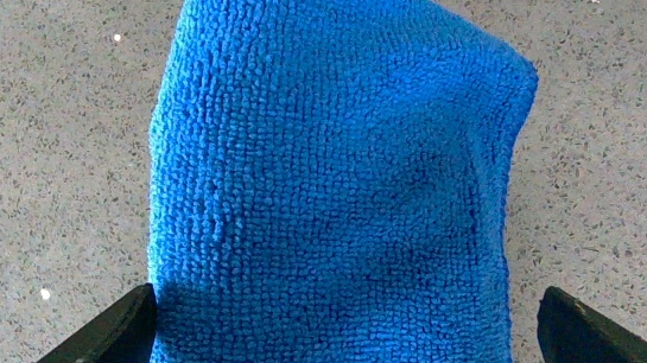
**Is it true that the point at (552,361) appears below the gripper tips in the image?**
yes

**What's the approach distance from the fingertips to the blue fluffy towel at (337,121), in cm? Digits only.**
3.1

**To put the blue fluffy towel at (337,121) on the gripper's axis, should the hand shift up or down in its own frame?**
up

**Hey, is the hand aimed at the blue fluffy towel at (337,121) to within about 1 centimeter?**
no

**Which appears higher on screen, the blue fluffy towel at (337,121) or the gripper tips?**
the blue fluffy towel at (337,121)

